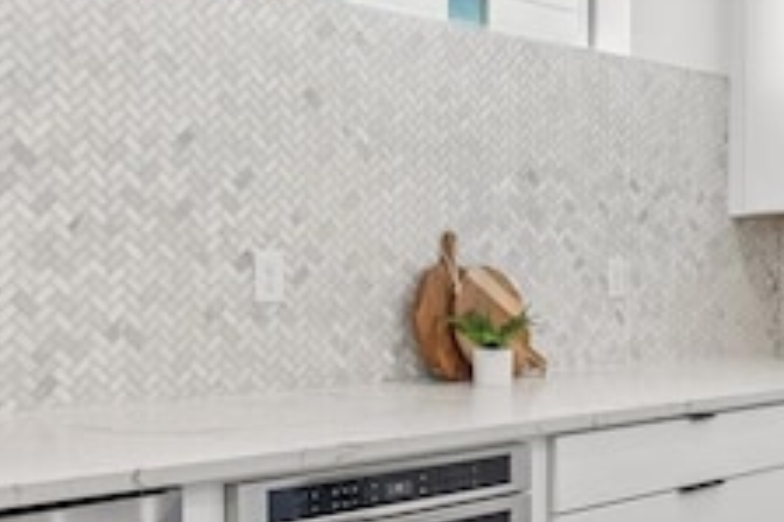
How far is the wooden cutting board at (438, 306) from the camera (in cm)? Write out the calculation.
Endpoints: (441, 232), (453, 382)
Actual size ≈ 37.5 cm
Apparent size = √((453 − 441)² + (382 − 232)²) = 150 px
Focal length ≈ 1020 px
Distance from the camera = focal length × actual size ÷ apparent size = 1020 × 37.5 ÷ 150 = 255.0 cm
